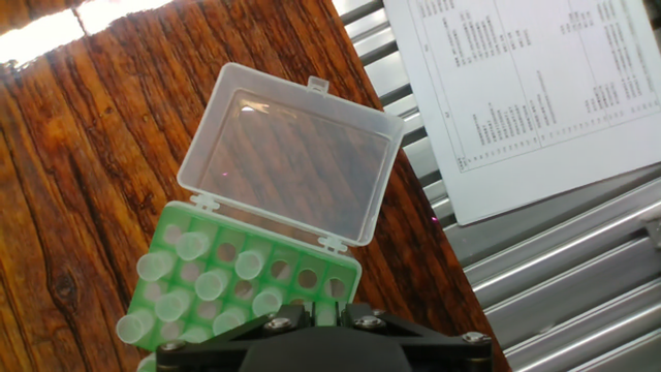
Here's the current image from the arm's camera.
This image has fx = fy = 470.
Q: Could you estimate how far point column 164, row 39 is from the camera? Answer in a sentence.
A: It's roughly 16.3 in from the lens.
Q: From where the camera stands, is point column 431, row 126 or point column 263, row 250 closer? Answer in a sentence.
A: The closer one is point column 263, row 250.
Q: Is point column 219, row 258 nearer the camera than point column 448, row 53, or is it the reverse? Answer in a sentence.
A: Pretty sure it's point column 219, row 258.
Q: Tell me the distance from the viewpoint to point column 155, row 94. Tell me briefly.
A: Close to 16.3 in.
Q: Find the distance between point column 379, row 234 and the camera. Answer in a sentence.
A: Its depth is about 16.1 in.
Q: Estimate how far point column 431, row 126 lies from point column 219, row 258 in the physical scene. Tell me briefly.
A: Close to 8.9 in.
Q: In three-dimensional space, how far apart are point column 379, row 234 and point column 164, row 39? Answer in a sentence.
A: My estimate is 10.1 in.
